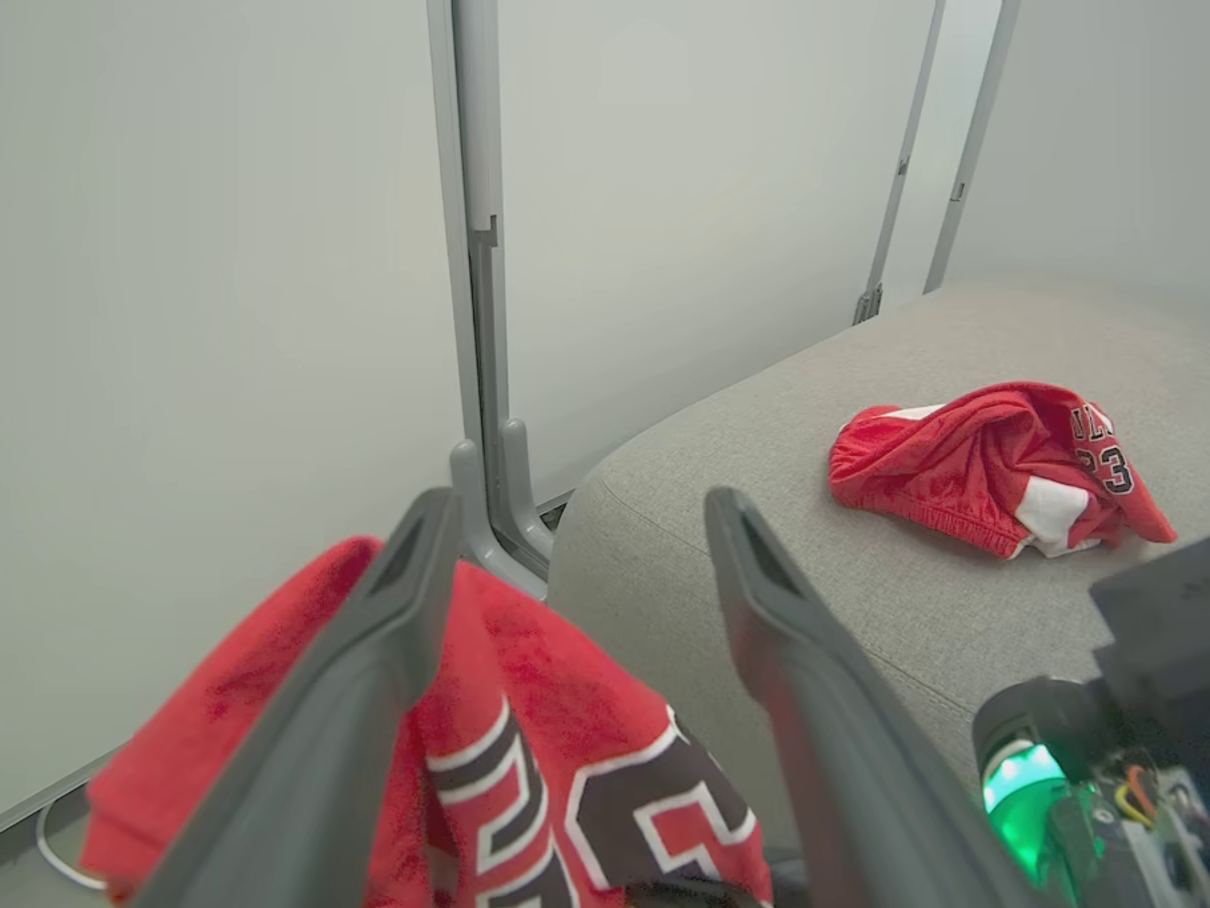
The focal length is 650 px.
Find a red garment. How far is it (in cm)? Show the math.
Location: (1002, 468)
Opposite edges: (988, 386), (1008, 557)
Apparent size = sqrt((1008 - 988)**2 + (557 - 386)**2) = 172 px
True size ~ 11.4 cm
Depth = focal length * true size / apparent size = 650 * 11.4 / 172 = 43.1 cm
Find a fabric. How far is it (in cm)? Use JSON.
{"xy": [966, 622], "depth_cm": 41.2}
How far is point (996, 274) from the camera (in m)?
1.280
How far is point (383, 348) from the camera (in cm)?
68.5
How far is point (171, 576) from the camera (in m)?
0.610
